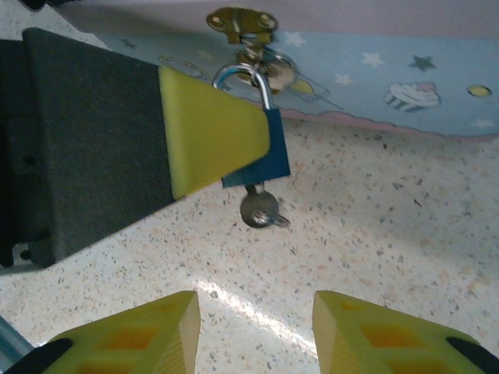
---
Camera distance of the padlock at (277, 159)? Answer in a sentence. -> Its depth is about 4.2 inches.
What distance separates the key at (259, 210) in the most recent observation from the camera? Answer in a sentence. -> It's about 4.3 inches away.
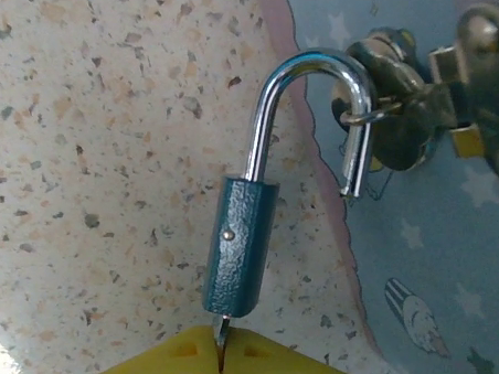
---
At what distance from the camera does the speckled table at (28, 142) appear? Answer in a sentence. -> I'd say 3.7 inches.
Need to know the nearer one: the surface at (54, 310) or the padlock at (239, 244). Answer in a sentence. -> It looks like the padlock at (239, 244) is nearer.
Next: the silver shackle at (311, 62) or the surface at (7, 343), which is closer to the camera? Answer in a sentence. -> The closer one is the silver shackle at (311, 62).
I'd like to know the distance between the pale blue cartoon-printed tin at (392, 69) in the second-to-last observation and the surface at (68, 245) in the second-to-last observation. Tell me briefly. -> Approximately 4.2 inches.
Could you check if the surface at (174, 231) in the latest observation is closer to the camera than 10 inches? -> Yep.
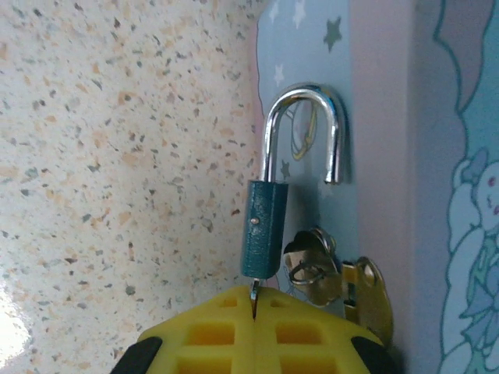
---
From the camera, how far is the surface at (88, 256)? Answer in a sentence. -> I'd say 4.1 inches.
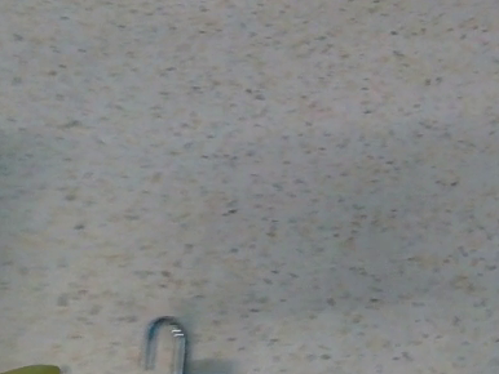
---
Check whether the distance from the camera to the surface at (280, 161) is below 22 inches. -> Yep.
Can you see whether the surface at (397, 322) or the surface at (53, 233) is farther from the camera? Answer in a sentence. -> The surface at (53, 233), it's more distant.
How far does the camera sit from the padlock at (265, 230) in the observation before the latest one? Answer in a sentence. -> Its depth is about 2.9 inches.
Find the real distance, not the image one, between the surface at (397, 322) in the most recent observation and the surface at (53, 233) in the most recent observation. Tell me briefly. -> Roughly 6.6 inches.
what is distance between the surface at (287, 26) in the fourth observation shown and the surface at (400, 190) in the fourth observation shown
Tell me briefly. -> Roughly 4.8 inches in a straight line.
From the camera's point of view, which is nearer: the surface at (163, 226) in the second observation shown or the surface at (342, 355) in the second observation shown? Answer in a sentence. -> The closer one is the surface at (163, 226) in the second observation shown.
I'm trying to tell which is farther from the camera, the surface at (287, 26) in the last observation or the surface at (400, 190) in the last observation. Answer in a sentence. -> My answer is the surface at (287, 26) in the last observation.
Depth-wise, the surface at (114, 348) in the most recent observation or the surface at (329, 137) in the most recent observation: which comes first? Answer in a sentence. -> The surface at (114, 348) in the most recent observation is the nearer one.
